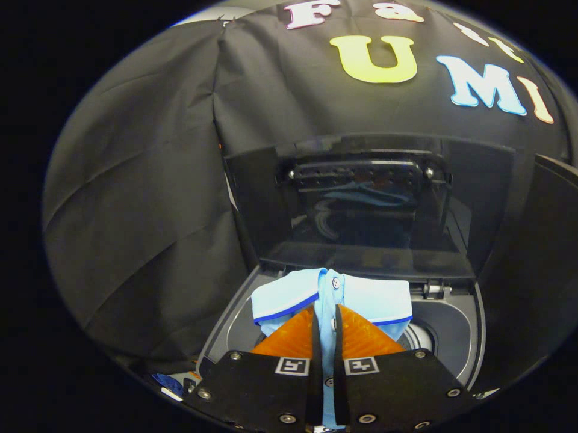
> Is the spot at (237, 134) less than 500 mm away from where the picture was taken? (yes/no)
no
> Which sits in front relative to the camera, the spot at (371, 329) or the spot at (332, 148)? Use a full sentence.
When the spot at (371, 329) and the spot at (332, 148) are compared by distance to the camera, the closer is the spot at (371, 329).
> Checking: how far is the dark grey top-loading washing machine @ (452, 328) from the spot at (237, 134)? Use a full sentence.
The distance separating the dark grey top-loading washing machine @ (452, 328) and the spot at (237, 134) is roughly 825 mm.
> Which one is more distant from the lens: the spot at (321, 133) or the dark grey top-loading washing machine @ (452, 328)? Use a full sentence.
From the camera's viewpoint, the farther of the spot at (321, 133) and the dark grey top-loading washing machine @ (452, 328) is the spot at (321, 133).
> Roughly how far is the spot at (321, 133) from the spot at (357, 107) in the actual scene? Use a full sentence.
Taking depth into account, the spot at (321, 133) and the spot at (357, 107) are 171 mm apart.
